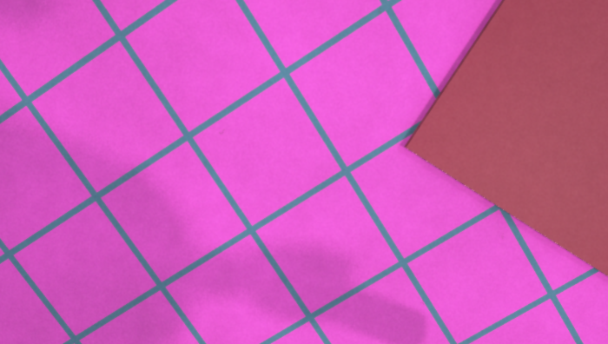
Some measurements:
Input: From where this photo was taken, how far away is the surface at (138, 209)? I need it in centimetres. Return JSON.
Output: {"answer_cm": 15.2}
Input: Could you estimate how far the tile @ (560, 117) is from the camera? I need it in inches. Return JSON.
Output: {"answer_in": 5.9}
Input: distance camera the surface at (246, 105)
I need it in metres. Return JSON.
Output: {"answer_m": 0.148}
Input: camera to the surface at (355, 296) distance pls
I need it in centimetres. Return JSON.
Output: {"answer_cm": 15.9}
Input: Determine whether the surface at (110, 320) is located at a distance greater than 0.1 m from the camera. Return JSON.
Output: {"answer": true}
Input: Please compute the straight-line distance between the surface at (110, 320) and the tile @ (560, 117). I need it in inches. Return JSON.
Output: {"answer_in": 6.6}
